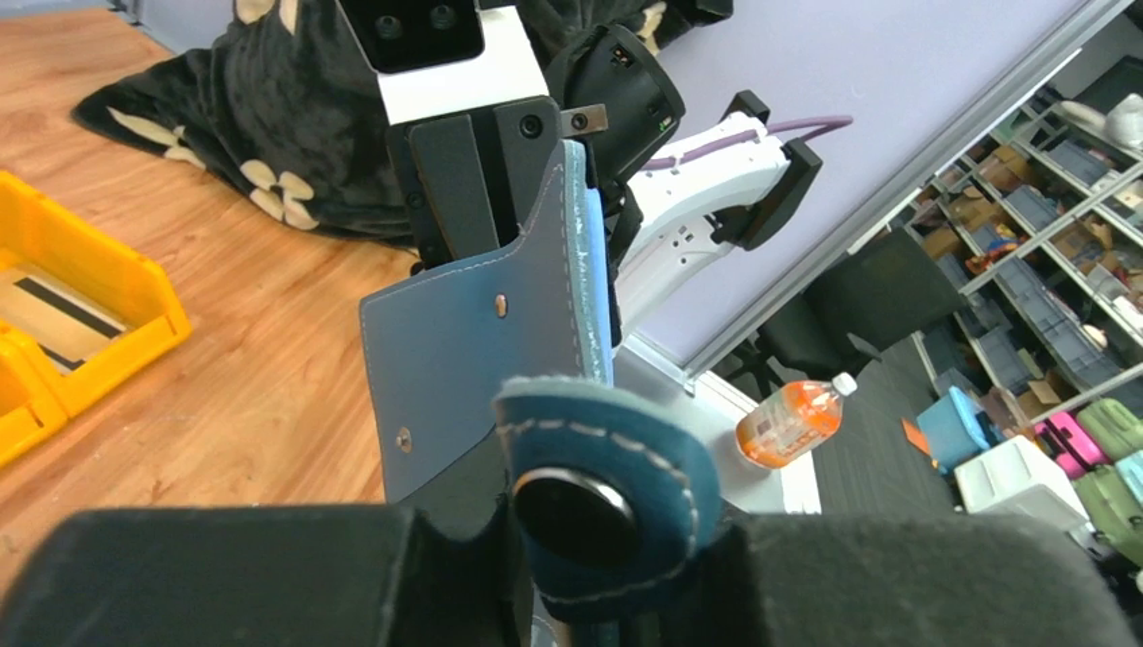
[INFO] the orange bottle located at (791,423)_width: 10.2 cm.
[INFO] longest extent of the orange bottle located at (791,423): 20.6 cm.
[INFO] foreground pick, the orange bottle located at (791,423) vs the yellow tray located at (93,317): The yellow tray.
